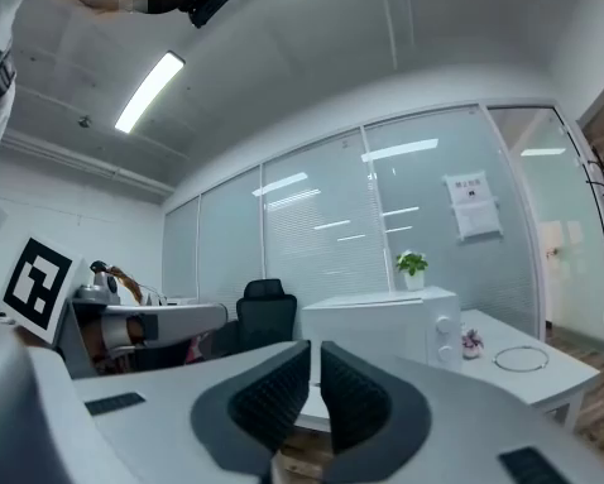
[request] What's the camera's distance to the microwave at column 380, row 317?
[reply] The microwave at column 380, row 317 sits about 47 cm away.
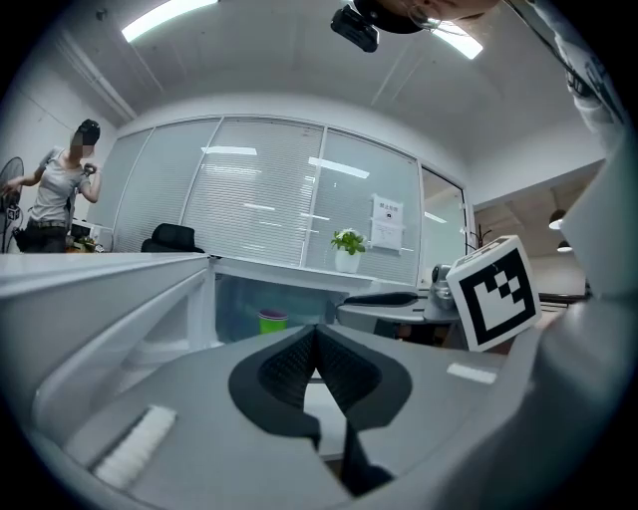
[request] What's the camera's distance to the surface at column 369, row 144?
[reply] The surface at column 369, row 144 sits about 132 cm away.
